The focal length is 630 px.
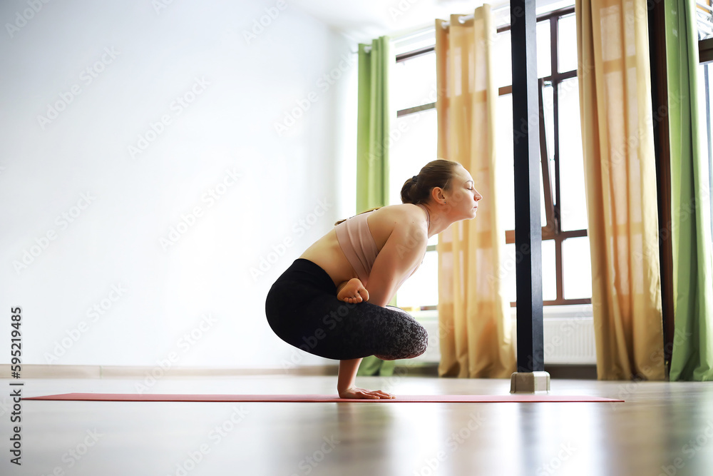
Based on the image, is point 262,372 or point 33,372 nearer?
point 33,372

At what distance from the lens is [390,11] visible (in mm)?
5773

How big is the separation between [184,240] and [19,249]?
1205 millimetres

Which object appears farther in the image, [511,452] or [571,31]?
[571,31]

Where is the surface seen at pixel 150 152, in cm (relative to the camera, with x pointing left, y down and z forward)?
(152, -63, 464)

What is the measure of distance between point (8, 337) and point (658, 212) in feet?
14.4

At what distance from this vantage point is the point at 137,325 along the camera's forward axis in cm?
441

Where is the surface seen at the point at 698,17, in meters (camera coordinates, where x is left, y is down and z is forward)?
(-2.47, -1.59, 4.54)

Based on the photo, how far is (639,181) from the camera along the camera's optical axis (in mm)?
4438

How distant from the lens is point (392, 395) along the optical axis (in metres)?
1.84

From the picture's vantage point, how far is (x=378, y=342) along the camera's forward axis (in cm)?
172

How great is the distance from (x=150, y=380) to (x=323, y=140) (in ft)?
10.2

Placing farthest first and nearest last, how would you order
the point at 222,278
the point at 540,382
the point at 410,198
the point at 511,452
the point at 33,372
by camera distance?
the point at 222,278
the point at 33,372
the point at 540,382
the point at 410,198
the point at 511,452

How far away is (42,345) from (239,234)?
70.4 inches

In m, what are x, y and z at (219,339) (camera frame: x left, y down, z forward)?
(1.09, 0.80, 4.98)

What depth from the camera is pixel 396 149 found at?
6.15 m

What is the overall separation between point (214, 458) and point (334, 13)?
5.80 metres

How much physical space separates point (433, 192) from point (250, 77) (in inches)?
154

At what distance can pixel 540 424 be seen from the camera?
1.04 meters

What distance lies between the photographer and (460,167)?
2059 millimetres

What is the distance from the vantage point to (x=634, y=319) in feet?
14.1

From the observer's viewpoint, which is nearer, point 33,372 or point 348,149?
point 33,372

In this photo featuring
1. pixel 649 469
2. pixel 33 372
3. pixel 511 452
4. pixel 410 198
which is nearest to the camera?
pixel 649 469
